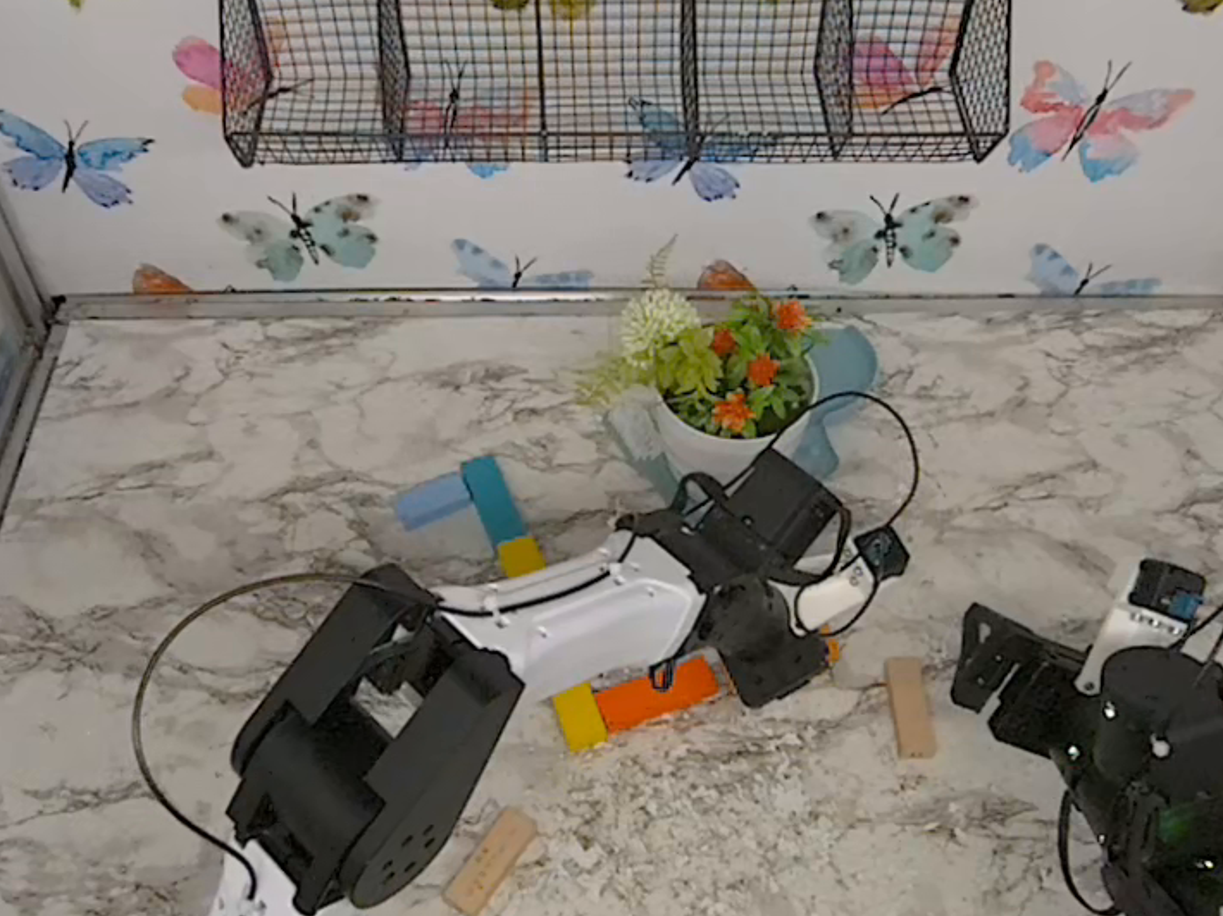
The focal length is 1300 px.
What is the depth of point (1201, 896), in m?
0.640
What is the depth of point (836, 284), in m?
1.273
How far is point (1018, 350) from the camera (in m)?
1.211
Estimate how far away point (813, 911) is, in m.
0.880
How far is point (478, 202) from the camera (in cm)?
119.3
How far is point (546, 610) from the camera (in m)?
0.630
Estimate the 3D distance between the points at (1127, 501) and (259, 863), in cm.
80.3
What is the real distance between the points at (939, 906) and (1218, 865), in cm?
24.3
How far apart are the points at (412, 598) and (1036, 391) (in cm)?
77.1
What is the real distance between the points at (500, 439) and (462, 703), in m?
0.598
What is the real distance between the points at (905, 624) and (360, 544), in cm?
44.2
